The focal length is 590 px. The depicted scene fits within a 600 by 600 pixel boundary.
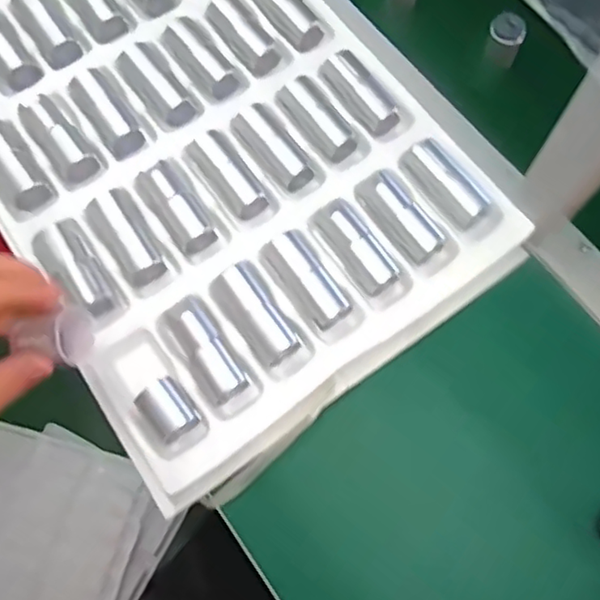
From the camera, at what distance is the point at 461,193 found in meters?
0.432

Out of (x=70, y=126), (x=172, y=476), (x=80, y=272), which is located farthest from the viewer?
(x=70, y=126)

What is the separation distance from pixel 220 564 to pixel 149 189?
0.338 m

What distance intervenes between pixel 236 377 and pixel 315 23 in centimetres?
30.3

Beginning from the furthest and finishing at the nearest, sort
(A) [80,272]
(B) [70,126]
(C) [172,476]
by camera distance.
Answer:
(B) [70,126] → (A) [80,272] → (C) [172,476]

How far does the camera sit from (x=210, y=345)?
410 mm

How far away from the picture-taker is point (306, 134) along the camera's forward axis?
1.575 feet

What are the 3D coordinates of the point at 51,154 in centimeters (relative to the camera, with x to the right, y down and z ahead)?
(-19.1, -11.3, 47.0)

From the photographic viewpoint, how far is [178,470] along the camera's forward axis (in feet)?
1.298

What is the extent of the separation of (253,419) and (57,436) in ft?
2.686

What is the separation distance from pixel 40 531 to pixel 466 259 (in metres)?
0.932

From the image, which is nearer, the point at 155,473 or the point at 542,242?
the point at 155,473

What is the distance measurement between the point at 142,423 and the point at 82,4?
35.4 centimetres

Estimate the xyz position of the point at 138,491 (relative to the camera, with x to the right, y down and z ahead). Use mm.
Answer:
(-277, 330, 1055)

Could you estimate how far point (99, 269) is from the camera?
44.7 cm

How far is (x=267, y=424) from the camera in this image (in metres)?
0.401

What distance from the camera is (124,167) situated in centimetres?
47.4

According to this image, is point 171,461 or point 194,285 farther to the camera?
point 194,285

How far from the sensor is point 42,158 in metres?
0.477

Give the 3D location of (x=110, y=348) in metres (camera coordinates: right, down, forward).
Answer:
(-0.134, 0.034, 0.433)

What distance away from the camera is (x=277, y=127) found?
46.2cm

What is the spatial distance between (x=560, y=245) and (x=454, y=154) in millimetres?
109

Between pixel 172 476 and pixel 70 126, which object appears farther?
pixel 70 126
